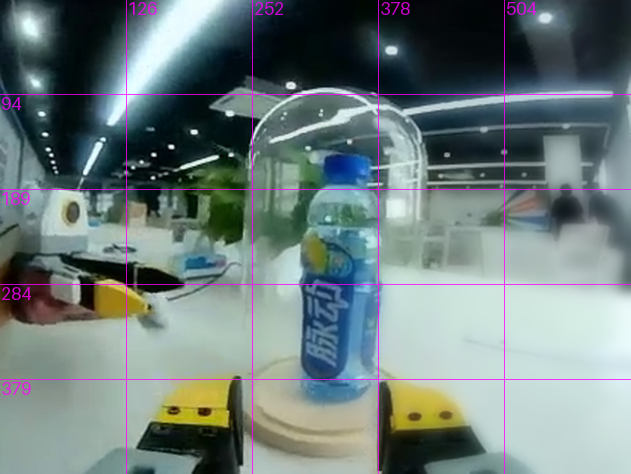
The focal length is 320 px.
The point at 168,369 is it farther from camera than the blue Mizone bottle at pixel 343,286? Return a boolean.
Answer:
True
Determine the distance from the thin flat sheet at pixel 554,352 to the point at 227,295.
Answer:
24.3 inches
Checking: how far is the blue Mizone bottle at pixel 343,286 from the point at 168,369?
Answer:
8.7 inches
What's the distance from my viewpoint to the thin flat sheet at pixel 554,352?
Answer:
13.0 inches
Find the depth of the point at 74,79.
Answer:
113.1 inches
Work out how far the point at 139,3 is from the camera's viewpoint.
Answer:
77.3 inches
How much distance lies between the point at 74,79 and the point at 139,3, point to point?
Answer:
70.4 inches
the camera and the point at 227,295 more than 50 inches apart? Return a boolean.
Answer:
False
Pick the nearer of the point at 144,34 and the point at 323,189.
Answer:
The point at 323,189
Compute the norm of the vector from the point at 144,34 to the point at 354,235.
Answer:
136.3 inches
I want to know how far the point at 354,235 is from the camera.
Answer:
9.4 inches
